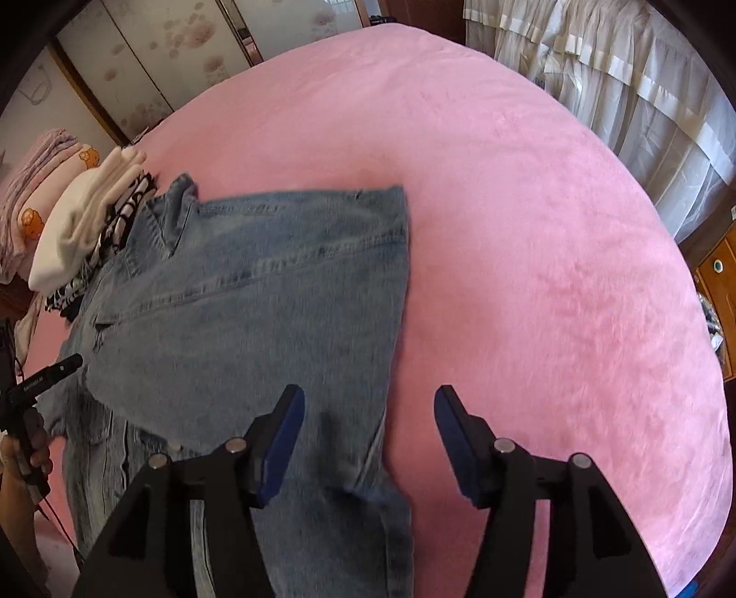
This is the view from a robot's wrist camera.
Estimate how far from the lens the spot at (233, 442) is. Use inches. The depth is 3.0 inches.
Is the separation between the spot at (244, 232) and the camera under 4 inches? no
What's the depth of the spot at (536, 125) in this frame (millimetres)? 215 millimetres from the camera.
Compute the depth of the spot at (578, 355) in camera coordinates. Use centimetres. Approximately 13.3 centimetres.
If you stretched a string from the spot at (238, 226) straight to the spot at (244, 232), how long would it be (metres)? About 0.017 metres.
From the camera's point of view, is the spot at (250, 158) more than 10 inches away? yes
